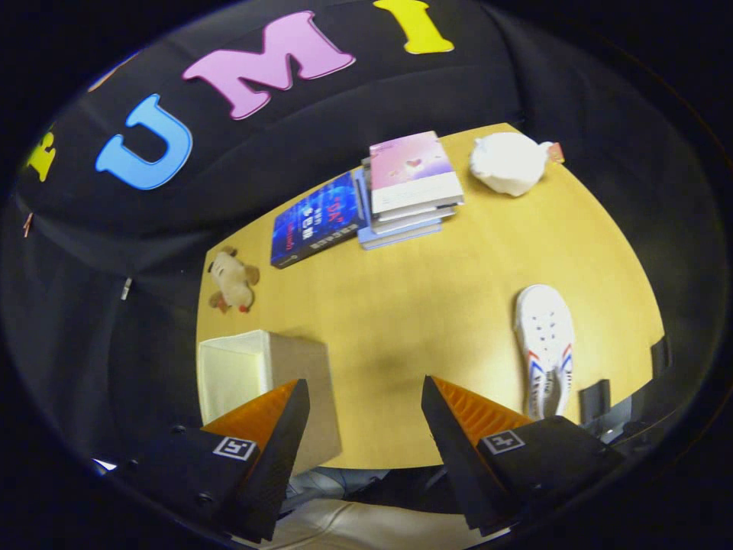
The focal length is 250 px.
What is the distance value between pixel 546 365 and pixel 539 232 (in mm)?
266

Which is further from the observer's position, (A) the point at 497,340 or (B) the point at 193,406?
(B) the point at 193,406

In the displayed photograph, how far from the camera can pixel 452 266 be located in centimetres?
42.4

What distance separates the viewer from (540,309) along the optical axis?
285 millimetres

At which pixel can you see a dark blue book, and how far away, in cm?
[316, 221], 54.2 cm

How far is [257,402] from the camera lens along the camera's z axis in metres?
0.107

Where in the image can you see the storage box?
(266, 382)

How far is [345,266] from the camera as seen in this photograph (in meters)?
0.530

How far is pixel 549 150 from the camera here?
1.035 ft

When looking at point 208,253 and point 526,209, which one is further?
point 208,253

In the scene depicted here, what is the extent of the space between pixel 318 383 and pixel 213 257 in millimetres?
734

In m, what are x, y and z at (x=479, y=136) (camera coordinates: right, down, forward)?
(0.311, -0.445, 0.543)

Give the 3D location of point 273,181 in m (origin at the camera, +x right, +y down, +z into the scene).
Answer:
(-0.290, -0.340, 0.702)

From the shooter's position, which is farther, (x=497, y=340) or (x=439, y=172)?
(x=439, y=172)

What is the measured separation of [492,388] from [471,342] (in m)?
0.090

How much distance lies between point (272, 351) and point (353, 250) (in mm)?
305

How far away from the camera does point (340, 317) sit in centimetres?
48.2

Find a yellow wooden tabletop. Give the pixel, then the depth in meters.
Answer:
[420,305], 0.419 meters

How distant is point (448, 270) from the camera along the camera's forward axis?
42.3 centimetres

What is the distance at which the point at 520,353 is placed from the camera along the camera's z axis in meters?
0.306
